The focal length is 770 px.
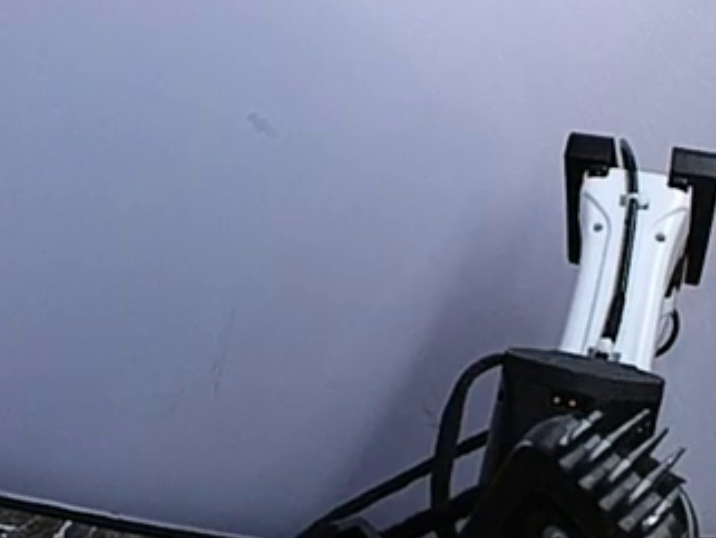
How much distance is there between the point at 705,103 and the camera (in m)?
0.590

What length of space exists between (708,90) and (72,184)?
574 millimetres

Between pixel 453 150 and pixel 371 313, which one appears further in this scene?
pixel 371 313

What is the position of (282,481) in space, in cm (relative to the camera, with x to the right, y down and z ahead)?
(-7.5, 21.5, 75.4)

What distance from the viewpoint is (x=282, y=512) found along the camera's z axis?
767mm

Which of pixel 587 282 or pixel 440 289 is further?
pixel 440 289

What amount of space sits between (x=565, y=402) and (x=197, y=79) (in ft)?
1.634

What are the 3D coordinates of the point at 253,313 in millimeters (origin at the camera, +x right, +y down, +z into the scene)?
(-97, 41, 701)

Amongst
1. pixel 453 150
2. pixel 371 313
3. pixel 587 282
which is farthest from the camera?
pixel 371 313

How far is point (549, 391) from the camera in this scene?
0.774 feet

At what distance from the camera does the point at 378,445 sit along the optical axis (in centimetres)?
72.6

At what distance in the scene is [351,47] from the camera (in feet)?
2.022

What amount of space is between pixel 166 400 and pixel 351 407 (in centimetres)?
18.8

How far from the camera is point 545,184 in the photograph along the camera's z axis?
630mm

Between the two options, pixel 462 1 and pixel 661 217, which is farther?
pixel 462 1

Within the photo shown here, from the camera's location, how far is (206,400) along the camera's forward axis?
736 millimetres

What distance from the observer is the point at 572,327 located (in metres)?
0.373

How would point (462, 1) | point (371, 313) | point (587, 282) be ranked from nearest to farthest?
point (587, 282) < point (462, 1) < point (371, 313)

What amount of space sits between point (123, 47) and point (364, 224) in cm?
26.4

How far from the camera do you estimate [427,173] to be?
640 millimetres

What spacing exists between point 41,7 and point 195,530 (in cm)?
55.9

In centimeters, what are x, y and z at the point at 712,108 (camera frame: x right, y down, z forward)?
(30.0, -13.5, 59.0)

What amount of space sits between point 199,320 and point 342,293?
140 mm
